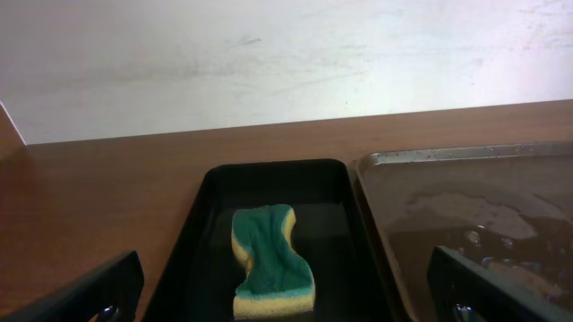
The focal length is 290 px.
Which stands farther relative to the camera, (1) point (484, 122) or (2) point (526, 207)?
(1) point (484, 122)

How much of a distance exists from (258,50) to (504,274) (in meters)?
0.503

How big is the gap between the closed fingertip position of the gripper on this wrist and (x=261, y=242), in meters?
0.199

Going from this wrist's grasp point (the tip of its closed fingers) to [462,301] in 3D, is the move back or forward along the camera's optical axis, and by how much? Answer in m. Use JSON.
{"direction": "back", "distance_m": 0.019}

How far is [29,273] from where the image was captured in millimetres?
321

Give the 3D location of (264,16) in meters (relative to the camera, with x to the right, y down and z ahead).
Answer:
(-0.042, -0.266, 0.529)

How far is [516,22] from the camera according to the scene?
546 mm

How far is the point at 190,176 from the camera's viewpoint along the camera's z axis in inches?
18.54

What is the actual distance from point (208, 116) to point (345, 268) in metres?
0.449

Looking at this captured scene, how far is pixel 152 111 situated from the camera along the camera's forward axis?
2.005ft

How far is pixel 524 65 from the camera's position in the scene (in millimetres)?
587

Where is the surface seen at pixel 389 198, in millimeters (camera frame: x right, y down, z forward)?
(134, 48, 381)

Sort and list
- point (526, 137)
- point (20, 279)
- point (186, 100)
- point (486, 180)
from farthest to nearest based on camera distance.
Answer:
point (186, 100) → point (526, 137) → point (486, 180) → point (20, 279)

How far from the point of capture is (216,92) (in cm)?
59.6

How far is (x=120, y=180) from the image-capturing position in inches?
18.91

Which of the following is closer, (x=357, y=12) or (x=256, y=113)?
(x=357, y=12)

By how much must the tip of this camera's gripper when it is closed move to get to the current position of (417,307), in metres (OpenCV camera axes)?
(0.114, 0.093, 0.155)

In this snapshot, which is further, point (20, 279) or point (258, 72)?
point (258, 72)

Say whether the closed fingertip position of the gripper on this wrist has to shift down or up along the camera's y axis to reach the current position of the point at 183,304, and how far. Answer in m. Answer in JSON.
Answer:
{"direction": "down", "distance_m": 0.100}

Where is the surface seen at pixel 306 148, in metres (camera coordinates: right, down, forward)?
(0.034, -0.025, 0.526)

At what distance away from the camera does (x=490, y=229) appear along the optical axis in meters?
0.319

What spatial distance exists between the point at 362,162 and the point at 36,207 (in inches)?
19.53

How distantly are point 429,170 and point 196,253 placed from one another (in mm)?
341

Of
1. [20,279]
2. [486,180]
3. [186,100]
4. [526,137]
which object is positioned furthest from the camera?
[186,100]

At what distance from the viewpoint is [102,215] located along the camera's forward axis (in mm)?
402

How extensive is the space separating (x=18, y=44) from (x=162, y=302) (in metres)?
0.603

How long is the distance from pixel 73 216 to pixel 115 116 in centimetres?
27.8
